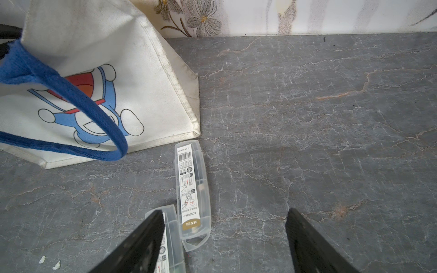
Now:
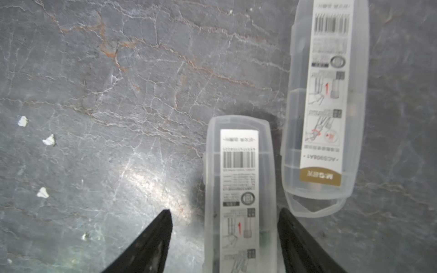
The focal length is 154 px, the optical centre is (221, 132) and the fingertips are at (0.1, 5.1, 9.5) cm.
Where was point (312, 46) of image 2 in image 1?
[179, 167]
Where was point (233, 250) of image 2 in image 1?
out of view
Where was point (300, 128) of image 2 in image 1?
[179, 203]
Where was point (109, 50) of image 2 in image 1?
[95, 198]
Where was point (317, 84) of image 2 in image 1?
[183, 181]
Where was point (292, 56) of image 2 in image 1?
[175, 172]
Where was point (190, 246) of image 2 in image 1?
out of view
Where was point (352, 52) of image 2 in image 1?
[196, 162]
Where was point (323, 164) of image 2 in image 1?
[191, 217]
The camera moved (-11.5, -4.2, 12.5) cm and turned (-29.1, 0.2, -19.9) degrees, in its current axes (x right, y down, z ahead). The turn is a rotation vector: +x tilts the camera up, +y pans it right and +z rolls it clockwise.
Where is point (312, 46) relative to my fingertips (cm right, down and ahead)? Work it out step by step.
Match in image 1: (179, 167)
Lens distortion: small
Corrected for the turn = (179, 167) rotated by (29.1, -0.2, 19.9) degrees = (181, 71)
Disparity in x = 181 - 312 = -131 px
Pixels from centre = 181 - 221 = -40 px
Depth = (focal length * move right - pixels from centre * move ahead) / disparity = (154 * (-11.5) - (-40) * 12.5) / (-131) = (-1771 - (-500)) / (-131) = -1271 / (-131) = 9.7 cm
Right of the camera ≈ 5.7 cm
Down from the camera ≈ -5.1 cm
From the fingertips = (right, down, depth) - fingertips = (5.7, -5.1, 9.7) - (0.1, 5.1, 9.5) = (5.6, -10.2, 0.2) cm
Between the fingers? no
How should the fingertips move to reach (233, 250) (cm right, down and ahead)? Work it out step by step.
Match in image 1: out of view, so can't triangulate
Depth by eye ≈ 9.4 cm
Right of the camera ≈ 0.7 cm
Down from the camera ≈ 6.7 cm
From the fingertips = (right, down, depth) - fingertips = (0.7, 6.7, 9.4) - (0.1, 5.1, 9.5) = (0.6, 1.6, -0.1) cm
Between the fingers? maybe
